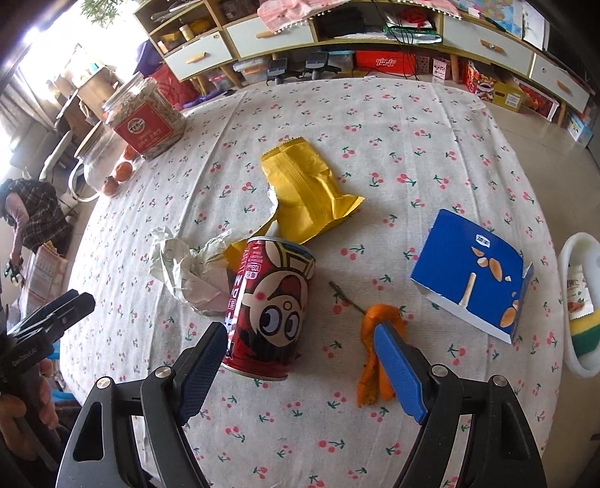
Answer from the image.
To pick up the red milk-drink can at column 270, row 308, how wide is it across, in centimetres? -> 4.9 centimetres
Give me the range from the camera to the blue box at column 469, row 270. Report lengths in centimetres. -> 13.2 centimetres
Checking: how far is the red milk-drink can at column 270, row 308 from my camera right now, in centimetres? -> 13.0 centimetres
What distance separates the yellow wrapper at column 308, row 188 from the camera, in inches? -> 7.5 inches
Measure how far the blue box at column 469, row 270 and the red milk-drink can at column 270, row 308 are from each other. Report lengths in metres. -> 0.137 metres
